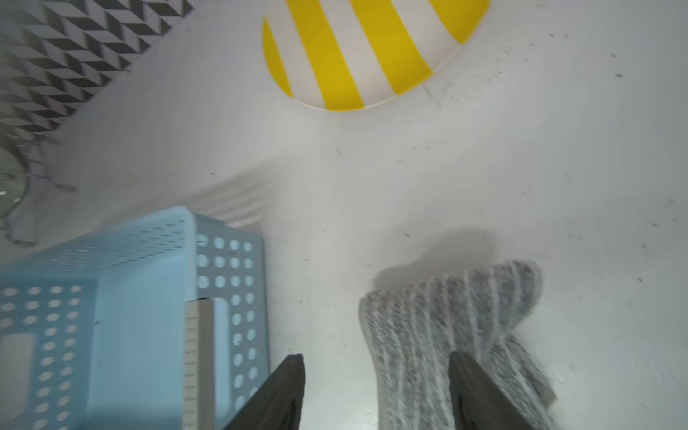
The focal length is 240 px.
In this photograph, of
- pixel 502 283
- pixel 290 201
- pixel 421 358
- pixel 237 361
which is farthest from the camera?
pixel 290 201

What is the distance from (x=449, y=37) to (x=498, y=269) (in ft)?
0.647

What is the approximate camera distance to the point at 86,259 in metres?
0.256

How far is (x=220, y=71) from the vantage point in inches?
12.43

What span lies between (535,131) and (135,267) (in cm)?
44.4

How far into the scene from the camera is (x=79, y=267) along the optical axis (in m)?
0.271

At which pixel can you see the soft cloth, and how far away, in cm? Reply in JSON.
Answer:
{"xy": [447, 305], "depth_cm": 15.3}

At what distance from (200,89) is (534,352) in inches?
17.38

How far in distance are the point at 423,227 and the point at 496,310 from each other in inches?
3.09

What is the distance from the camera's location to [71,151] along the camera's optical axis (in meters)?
0.394

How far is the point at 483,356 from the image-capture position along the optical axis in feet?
0.499

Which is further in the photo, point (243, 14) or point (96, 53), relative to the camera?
point (96, 53)

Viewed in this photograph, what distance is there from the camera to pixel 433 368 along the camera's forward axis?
0.159 meters

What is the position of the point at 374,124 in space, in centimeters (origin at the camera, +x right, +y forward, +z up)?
(2.2, 23.2, 8.6)

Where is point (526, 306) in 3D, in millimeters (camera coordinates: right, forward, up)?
(103, 142, -48)

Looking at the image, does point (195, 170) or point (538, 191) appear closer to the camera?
point (538, 191)

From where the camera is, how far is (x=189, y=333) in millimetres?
156

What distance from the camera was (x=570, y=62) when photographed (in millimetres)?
188
